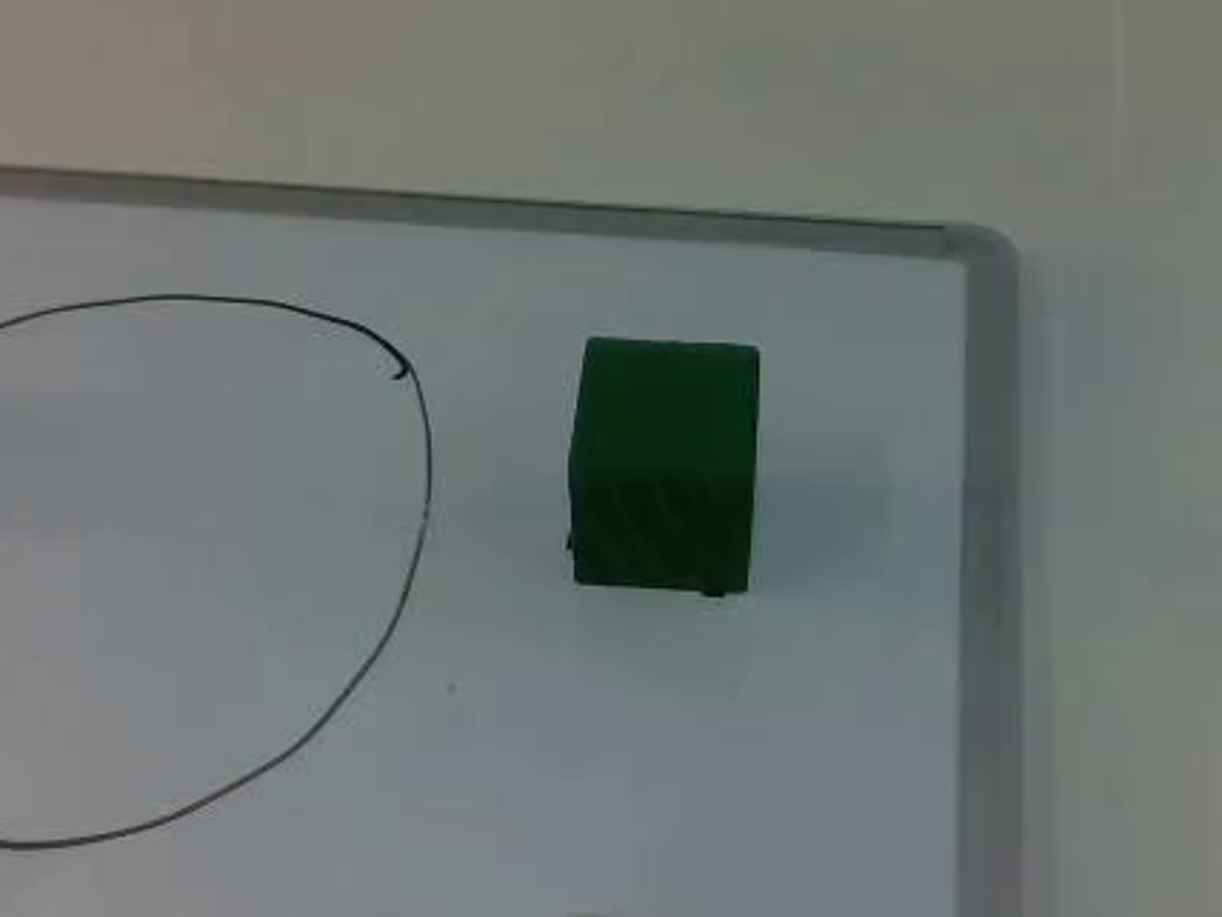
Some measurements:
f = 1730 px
<question>What does the green cube located at <666, 421> measure across? No need to be exact.</question>
<answer>5 centimetres</answer>
